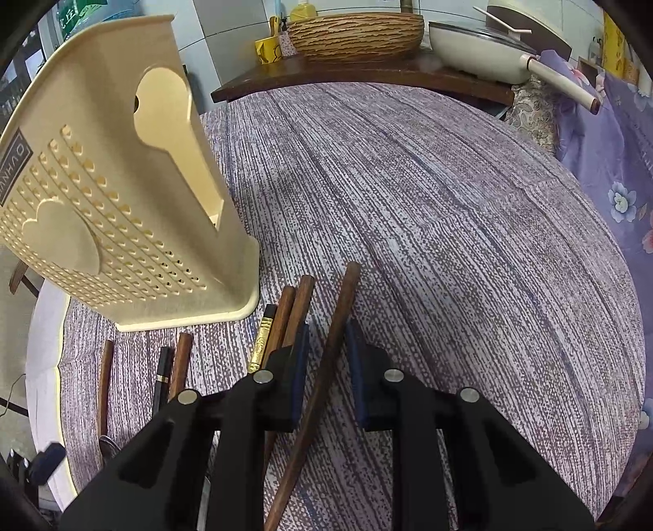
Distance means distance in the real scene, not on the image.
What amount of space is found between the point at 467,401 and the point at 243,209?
0.634 feet

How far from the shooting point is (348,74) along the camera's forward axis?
1.440 feet

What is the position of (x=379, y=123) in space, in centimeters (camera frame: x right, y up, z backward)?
(6.1, 16.0, -24.8)

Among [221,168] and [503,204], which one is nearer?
[503,204]

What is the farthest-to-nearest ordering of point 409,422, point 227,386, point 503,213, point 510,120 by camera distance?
point 510,120, point 503,213, point 227,386, point 409,422

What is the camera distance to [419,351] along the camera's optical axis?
0.380ft

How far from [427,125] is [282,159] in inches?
6.64

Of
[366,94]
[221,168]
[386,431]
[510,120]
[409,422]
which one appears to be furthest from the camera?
[510,120]

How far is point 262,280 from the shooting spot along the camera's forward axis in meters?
0.153

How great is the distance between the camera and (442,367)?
0.109 m

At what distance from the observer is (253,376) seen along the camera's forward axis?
77mm

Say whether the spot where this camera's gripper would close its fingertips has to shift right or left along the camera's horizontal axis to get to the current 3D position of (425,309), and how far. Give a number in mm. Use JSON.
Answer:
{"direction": "right", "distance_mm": 53}

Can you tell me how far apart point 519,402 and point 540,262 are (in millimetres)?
99

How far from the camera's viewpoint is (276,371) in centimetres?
8.3

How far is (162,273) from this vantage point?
9.8 centimetres

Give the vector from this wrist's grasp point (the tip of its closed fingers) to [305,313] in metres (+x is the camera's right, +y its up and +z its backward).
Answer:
(-0.012, 0.010, -0.006)

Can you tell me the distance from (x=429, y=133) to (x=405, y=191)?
111 mm

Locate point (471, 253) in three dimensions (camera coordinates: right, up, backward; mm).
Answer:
(94, 7, -142)

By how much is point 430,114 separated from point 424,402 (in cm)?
31.8

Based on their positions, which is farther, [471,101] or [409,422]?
[471,101]

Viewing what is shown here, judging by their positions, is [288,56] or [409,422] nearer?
[409,422]

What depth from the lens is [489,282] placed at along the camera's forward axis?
12.9cm

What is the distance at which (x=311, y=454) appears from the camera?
0.310ft

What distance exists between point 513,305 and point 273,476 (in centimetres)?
16.2

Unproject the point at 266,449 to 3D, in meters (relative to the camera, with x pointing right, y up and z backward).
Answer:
(-0.029, -0.091, -0.097)

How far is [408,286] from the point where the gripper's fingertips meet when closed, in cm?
5.2

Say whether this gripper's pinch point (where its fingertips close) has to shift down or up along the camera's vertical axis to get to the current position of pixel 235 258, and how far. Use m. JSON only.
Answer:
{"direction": "up", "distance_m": 0.040}
